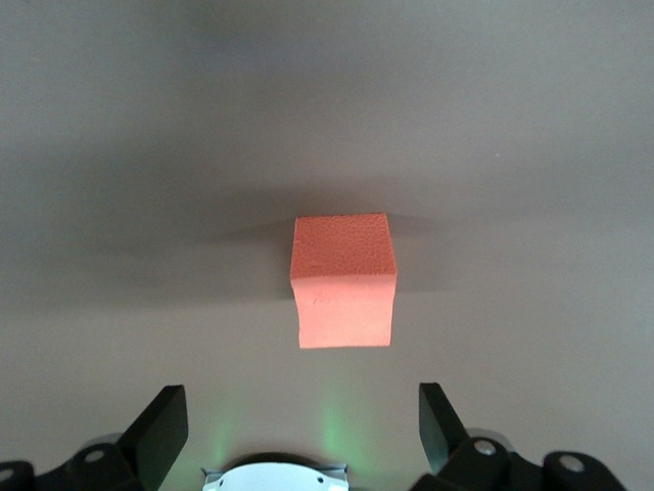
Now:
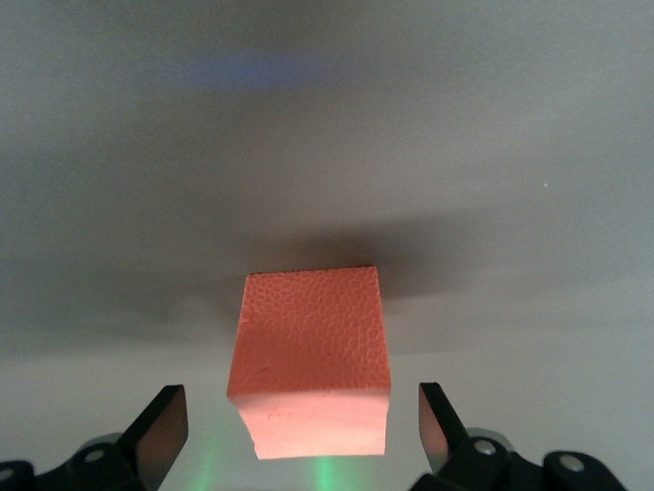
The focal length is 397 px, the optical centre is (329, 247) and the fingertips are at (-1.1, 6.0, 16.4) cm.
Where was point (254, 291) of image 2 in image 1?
[302, 226]
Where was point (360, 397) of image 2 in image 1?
[376, 283]
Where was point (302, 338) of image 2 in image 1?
[337, 250]
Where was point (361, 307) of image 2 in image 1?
[376, 235]
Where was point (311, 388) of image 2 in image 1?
[345, 275]
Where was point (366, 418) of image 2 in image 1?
[379, 306]
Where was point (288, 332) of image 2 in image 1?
[327, 248]
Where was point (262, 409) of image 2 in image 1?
[310, 293]
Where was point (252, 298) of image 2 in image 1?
[301, 229]
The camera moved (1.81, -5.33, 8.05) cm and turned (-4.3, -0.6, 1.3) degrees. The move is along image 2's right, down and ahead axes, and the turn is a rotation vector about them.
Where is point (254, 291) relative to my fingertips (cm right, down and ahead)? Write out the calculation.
Same point in image 1: (302, 226)
Lens distortion: small
Without the rotation = (302, 226) rotated by (4.3, 0.6, -1.3) degrees = (305, 197)
Disparity in y = 197 - 291 = -94 px
Pixels from centre = 197 - 247 = -50 px
Depth = (focal length × move down - pixels from centre × move ahead) / disparity = (397 × (-5.33) - (-50) × 8.05) / (-94) = (-2116.01 - (-402.5)) / (-94) = -1713.51 / (-94) = 18.2 cm
Right of the camera = (x - centre x) × depth / focal length = (254 - 329) × 18.2 / 397 = -3.4 cm
Down from the camera = (y - centre y) × depth / focal length = (291 - 247) × 18.2 / 397 = 2.0 cm
Offset = (right, down, depth) - fingertips = (-3.4, 2.0, 18.2) - (-1.1, 6.0, 16.4) = (-2.3, -4.0, 1.8) cm
Would the fingertips close on that exact spot? no
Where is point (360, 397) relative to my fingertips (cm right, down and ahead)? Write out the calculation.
Same point in image 1: (376, 283)
Lens distortion: small
Without the rotation = (376, 283) rotated by (4.3, 0.6, -1.3) degrees = (380, 252)
Disparity in y = 252 - 397 = -145 px
Pixels from centre = 252 - 247 = 5 px
Depth = (focal length × move down - pixels from centre × move ahead) / disparity = (397 × (-5.33) - 5 × 8.05) / (-145) = (-2116.01 - 40.25) / (-145) = -2156.26 / (-145) = 14.9 cm
Right of the camera = (x - centre x) × depth / focal length = (360 - 329) × 14.9 / 397 = 1.2 cm
Down from the camera = (y - centre y) × depth / focal length = (397 - 247) × 14.9 / 397 = 5.6 cm
Offset = (right, down, depth) - fingertips = (1.2, 5.6, 14.9) - (-1.1, 6.0, 16.4) = (2.3, -0.4, -1.5) cm
Would the fingertips close on that exact spot? maybe
